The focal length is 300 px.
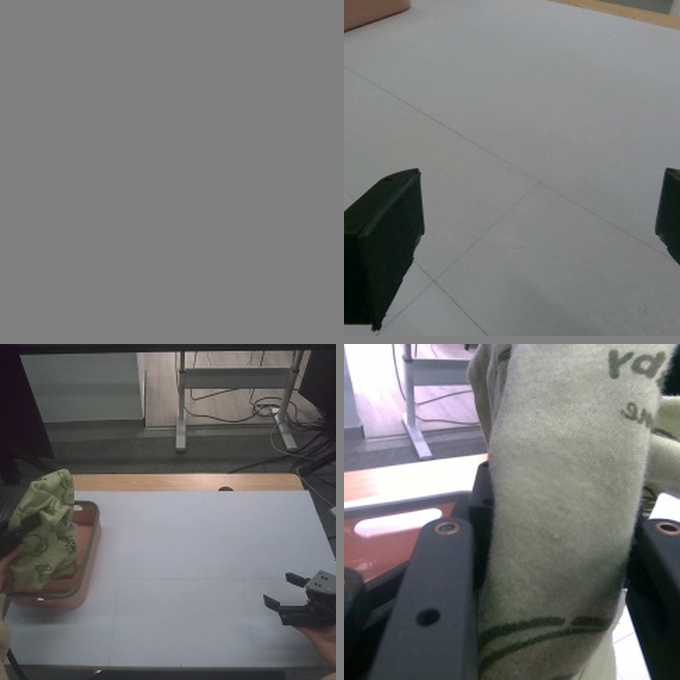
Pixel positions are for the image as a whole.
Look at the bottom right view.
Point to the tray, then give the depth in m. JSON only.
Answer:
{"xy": [374, 543], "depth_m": 0.308}

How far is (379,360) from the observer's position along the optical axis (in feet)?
8.20

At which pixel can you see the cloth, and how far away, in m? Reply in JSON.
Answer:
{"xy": [560, 505], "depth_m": 0.075}

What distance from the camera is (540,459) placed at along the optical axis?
0.07 metres

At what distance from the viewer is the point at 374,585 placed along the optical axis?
7.4cm

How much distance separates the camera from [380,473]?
494 mm

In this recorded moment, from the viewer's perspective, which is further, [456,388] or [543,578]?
[456,388]

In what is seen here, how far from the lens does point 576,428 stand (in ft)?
0.24

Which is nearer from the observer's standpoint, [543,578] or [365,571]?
[543,578]

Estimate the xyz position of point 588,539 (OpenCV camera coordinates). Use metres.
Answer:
(0.019, 0.007, 0.076)

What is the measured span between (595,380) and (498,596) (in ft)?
0.19

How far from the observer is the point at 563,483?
0.07 m

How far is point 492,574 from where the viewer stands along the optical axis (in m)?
0.08

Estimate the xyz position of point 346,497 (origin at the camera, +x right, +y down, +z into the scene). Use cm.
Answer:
(-23.7, -2.1, 43.9)

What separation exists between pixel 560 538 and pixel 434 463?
1.615ft

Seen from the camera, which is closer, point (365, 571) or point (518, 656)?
point (518, 656)

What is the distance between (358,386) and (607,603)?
8.030 ft

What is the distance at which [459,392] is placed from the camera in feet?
7.60

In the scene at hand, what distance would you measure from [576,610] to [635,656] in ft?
0.92
